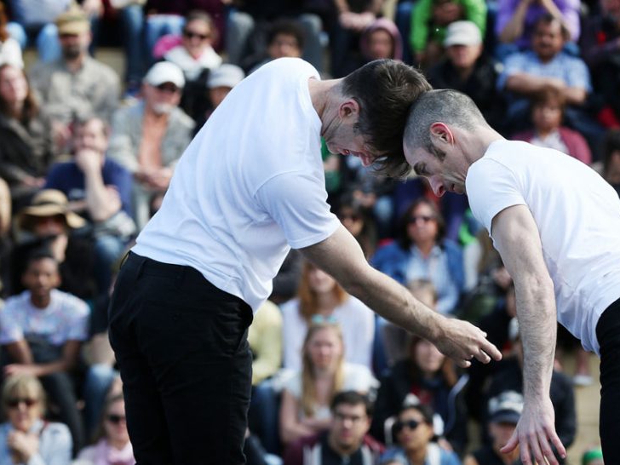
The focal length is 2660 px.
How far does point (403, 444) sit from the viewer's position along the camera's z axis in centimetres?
1540

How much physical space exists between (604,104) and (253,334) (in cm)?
522

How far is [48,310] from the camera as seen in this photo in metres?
16.9

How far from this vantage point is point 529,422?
8.10m

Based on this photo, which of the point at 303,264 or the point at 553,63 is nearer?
the point at 303,264

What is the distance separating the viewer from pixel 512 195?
8.34 metres

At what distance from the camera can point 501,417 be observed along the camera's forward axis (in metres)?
15.4

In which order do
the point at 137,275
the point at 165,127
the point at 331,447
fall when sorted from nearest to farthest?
the point at 137,275
the point at 331,447
the point at 165,127

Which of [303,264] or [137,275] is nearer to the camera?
[137,275]

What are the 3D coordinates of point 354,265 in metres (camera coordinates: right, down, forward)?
(0.15, 0.11, 8.81)

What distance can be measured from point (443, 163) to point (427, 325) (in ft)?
1.80

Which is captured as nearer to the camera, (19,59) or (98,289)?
(98,289)

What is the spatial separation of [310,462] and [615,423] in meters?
7.67

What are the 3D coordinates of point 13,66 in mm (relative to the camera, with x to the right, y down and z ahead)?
(-2193, -1231, 19672)

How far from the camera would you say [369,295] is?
29.2ft

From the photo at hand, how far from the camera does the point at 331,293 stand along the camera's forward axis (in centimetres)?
1698

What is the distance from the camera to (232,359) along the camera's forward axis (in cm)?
892

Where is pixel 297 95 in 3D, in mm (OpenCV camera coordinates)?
(-41, -453, 8821)

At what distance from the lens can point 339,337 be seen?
16.2 meters

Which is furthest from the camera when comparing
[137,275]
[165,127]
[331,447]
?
[165,127]

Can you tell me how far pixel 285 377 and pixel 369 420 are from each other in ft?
2.39

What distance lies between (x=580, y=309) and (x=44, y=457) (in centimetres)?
748

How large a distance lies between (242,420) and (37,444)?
6.51 m
